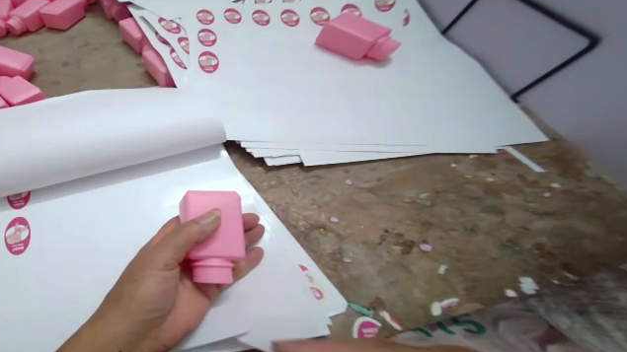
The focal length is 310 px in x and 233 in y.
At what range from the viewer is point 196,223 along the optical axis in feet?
0.633

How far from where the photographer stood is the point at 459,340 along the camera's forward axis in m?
0.715

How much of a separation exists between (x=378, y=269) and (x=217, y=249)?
14.9 centimetres

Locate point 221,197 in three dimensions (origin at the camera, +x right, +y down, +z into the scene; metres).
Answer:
(-0.060, 0.020, 0.227)

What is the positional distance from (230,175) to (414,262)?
0.580 ft

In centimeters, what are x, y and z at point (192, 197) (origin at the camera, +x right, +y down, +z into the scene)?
(-7.8, 2.0, 21.6)

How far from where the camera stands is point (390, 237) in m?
0.330

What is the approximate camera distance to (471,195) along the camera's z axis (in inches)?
15.35

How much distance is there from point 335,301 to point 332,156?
0.177 meters

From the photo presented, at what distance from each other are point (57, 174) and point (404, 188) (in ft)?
1.086

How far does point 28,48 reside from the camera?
35.2cm

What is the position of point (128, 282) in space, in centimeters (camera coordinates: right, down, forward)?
(-10.1, 8.7, 16.1)

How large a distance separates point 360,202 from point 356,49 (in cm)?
24.9

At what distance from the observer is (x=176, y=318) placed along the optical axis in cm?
17.7

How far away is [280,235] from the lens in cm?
29.2

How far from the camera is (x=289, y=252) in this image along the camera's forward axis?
0.933 feet

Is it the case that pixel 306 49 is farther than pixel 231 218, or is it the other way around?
pixel 306 49

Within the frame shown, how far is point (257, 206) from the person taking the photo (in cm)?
29.9

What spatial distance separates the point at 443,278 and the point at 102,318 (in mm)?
269
